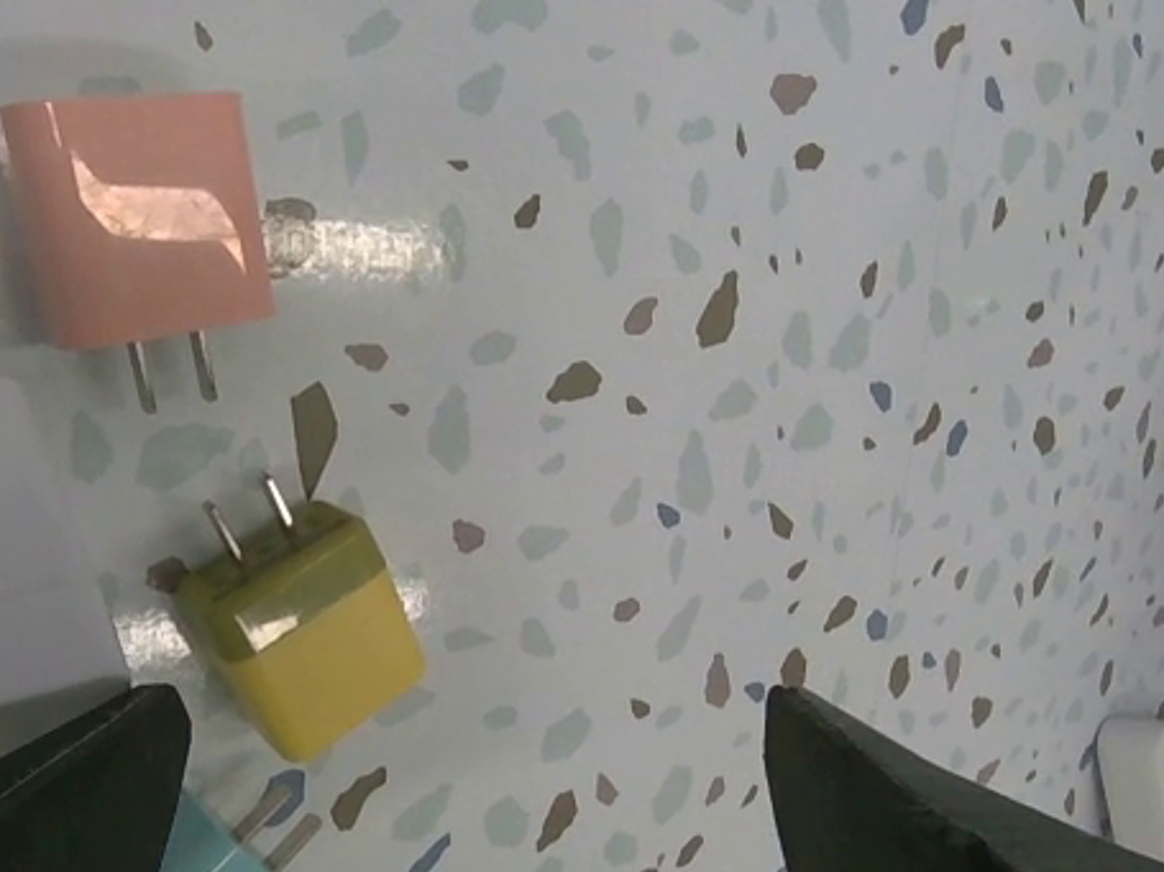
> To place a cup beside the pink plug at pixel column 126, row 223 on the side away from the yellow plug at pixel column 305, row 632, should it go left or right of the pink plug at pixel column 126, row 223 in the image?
Left
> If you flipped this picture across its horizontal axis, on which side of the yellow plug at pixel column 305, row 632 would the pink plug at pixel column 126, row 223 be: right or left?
Left
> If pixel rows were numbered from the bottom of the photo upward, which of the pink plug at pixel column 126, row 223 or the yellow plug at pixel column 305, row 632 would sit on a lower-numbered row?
The yellow plug
